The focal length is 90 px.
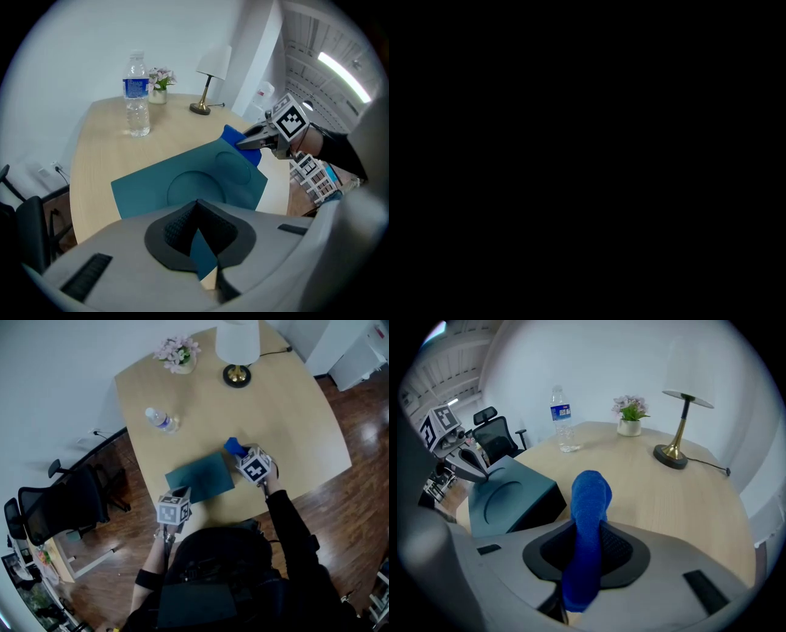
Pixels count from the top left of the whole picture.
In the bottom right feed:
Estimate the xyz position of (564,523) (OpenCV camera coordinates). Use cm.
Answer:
(-2.7, 5.1, 8.9)

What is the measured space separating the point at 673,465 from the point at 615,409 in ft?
1.187

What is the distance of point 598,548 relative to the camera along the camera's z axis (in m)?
0.083

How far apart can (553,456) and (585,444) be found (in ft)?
0.472

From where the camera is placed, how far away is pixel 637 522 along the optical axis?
143 millimetres

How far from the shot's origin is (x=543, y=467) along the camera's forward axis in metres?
0.281

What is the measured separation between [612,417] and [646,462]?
555 millimetres

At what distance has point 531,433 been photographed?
118.7 cm

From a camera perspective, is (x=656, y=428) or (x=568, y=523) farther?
(x=656, y=428)

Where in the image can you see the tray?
[503, 493]

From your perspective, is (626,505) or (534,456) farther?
(534,456)

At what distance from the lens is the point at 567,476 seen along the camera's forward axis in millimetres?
242

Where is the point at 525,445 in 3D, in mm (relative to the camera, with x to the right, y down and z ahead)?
(-899, -416, 1091)

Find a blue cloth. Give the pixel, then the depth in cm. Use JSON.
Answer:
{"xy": [588, 521], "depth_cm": 9.2}

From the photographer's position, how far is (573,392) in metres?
0.624

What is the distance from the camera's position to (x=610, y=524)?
0.289ft

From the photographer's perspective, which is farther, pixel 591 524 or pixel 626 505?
pixel 626 505

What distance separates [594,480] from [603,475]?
0.124m

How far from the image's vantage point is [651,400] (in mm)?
431
